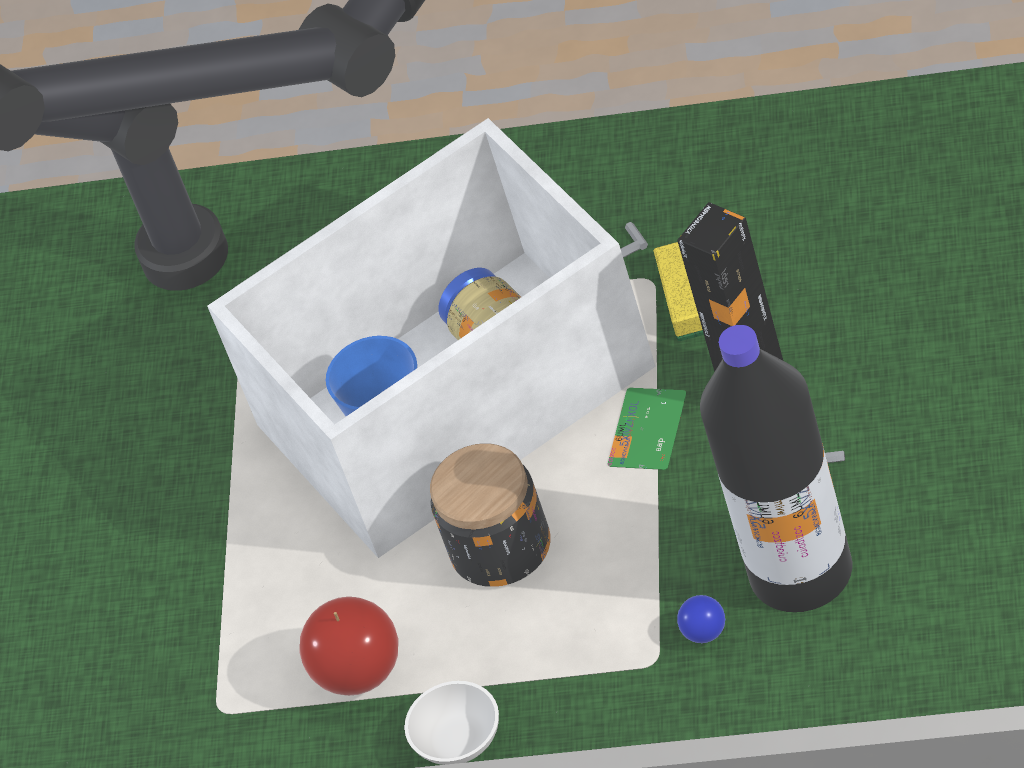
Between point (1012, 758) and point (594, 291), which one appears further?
point (594, 291)

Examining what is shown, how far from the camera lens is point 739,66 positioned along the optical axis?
529.6 centimetres

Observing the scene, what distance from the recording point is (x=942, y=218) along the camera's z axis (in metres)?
3.85

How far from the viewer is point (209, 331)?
12.972 ft

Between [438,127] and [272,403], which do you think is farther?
[438,127]

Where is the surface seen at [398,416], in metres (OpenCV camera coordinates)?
(-0.095, 0.027, 3.654)

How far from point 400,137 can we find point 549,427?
1.61 meters

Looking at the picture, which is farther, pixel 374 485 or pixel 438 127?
pixel 438 127

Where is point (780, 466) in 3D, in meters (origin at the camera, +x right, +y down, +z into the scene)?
(0.214, 0.066, 3.471)

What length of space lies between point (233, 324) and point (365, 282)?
155mm

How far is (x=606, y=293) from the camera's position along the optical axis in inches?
146.36

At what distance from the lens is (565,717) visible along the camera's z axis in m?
3.61

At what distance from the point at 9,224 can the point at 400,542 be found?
0.58 metres

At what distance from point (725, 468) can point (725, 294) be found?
19.9 centimetres

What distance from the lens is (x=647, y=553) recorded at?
3.69 meters

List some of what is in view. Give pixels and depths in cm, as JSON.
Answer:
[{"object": "jar", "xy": [489, 515], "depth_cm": 363.0}, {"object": "card", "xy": [647, 428], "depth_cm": 377.5}]

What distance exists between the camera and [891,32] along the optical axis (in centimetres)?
527.8

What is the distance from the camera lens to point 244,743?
366.0 cm
